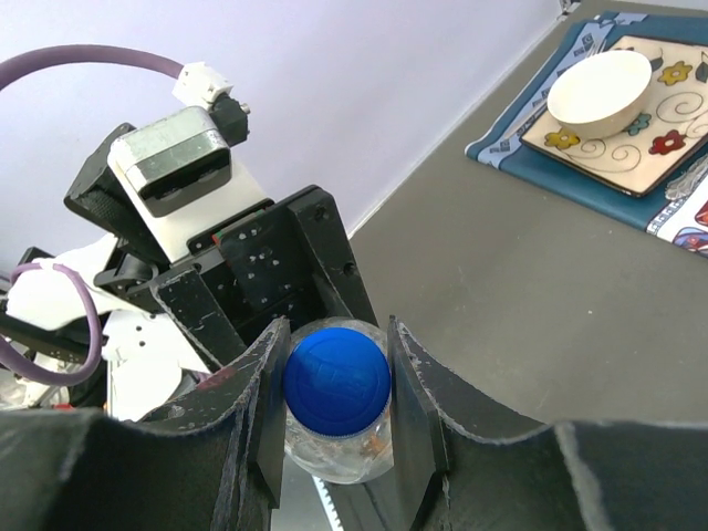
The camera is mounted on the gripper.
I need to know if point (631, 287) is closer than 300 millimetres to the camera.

no

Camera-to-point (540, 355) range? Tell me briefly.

Roughly 504 millimetres from the viewpoint.

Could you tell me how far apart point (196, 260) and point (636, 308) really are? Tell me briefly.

465 millimetres

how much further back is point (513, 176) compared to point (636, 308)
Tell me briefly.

180 millimetres, approximately.

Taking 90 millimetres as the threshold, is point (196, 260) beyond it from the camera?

yes

